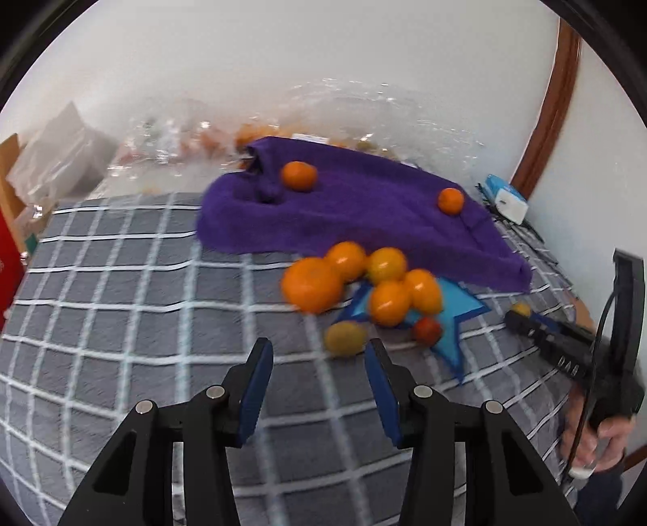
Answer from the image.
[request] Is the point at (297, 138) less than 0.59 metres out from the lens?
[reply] Yes.
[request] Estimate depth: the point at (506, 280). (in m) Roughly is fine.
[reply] Around 0.23 metres.
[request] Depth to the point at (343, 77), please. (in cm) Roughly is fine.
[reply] Around 35 centimetres.
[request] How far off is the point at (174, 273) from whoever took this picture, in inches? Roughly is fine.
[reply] Around 7 inches.
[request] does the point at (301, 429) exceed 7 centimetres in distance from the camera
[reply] Yes.
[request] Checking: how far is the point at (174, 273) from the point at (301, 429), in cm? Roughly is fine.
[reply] Around 14 centimetres.
